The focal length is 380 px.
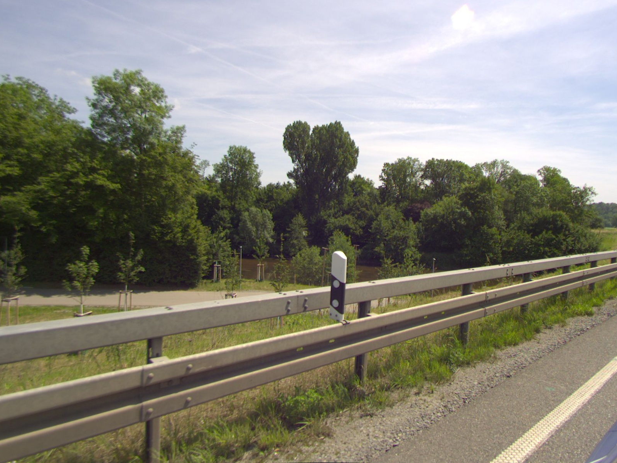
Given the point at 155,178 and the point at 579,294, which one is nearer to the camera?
the point at 579,294

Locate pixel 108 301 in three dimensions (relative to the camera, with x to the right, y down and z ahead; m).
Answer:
(-15.65, 5.27, 30.90)

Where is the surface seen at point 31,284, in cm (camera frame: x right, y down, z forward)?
(-2373, 435, 3402)

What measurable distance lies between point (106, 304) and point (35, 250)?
32.4ft

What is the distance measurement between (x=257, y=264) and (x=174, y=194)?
11265 millimetres

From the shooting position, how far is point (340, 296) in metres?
35.8

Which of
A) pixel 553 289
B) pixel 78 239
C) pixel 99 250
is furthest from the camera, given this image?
pixel 99 250

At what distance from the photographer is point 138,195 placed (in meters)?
34.6

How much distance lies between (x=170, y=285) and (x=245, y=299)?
7994 mm

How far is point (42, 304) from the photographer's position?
2920cm

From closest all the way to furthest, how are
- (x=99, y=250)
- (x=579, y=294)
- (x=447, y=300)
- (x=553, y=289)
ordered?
(x=553, y=289) → (x=579, y=294) → (x=447, y=300) → (x=99, y=250)

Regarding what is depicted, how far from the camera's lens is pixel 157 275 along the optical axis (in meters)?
36.0

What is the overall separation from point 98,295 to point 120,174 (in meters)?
10.1

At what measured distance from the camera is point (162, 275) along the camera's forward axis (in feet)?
119

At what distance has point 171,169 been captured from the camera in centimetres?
3642

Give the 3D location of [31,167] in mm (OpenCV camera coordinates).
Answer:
(-25219, -5614, 36020)

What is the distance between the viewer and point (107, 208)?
3537 centimetres

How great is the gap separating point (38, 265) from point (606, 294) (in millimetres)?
40172

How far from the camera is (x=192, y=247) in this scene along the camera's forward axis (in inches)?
1419

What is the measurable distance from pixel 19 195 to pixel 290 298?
22595 millimetres

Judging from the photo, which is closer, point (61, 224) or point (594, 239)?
point (61, 224)

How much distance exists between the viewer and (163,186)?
119 feet

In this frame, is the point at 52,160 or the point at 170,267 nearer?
the point at 170,267
